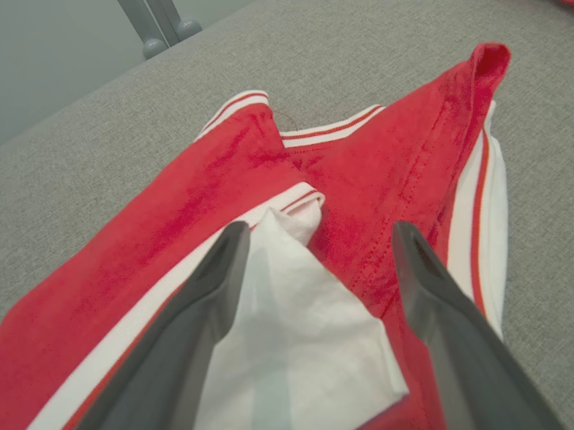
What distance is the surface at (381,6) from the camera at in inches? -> 11.6 inches.
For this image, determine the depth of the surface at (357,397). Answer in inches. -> 4.5 inches.
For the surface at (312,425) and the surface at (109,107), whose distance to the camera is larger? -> The surface at (109,107).
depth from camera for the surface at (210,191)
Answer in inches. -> 6.7 inches.
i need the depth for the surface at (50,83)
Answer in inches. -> 21.6 inches.
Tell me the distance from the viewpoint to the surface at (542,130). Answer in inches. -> 7.9 inches.
